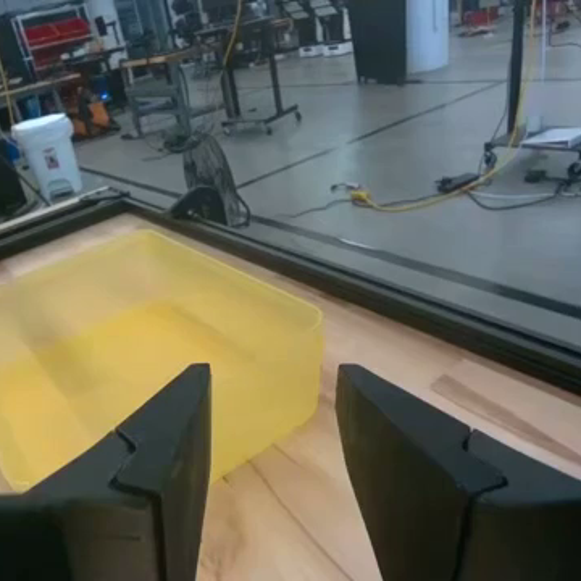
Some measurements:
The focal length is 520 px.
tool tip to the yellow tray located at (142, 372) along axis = 10 inches
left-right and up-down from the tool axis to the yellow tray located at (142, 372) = left: 3 inches, down: 6 inches
